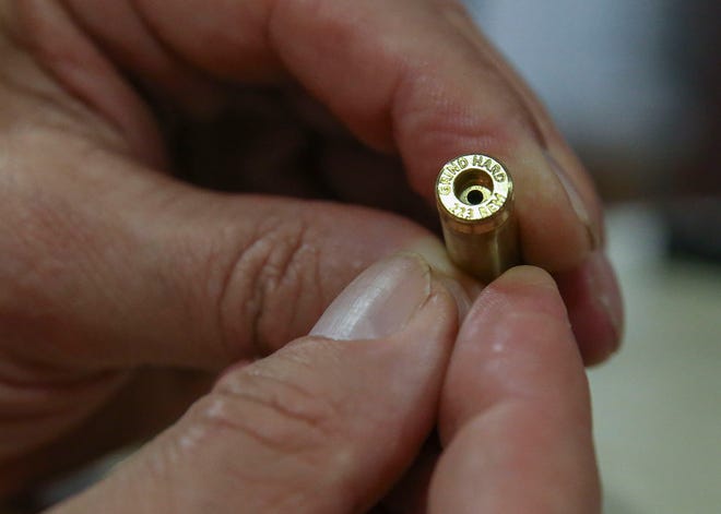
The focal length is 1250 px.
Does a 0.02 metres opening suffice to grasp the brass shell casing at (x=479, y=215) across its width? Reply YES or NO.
YES.
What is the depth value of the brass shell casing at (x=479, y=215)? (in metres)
0.151 metres.
